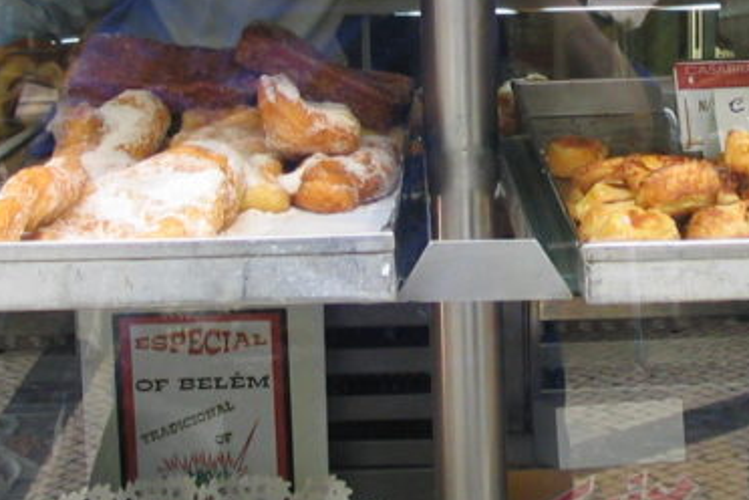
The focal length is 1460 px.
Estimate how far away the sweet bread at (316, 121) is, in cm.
169.2
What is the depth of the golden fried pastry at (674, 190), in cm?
155.8
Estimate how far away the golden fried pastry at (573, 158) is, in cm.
182.8
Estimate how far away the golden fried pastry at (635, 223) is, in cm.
146.1
